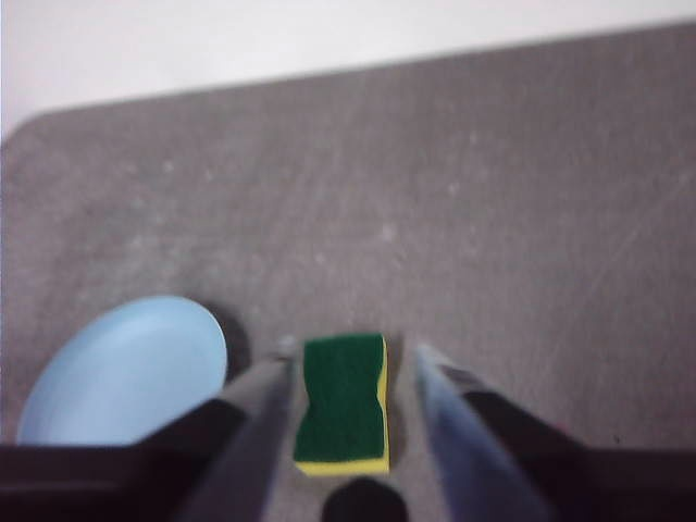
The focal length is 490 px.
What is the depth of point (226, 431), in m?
0.084
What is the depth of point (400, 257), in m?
0.483
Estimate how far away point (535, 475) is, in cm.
6.8
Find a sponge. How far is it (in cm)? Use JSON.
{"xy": [342, 439], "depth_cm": 35.4}
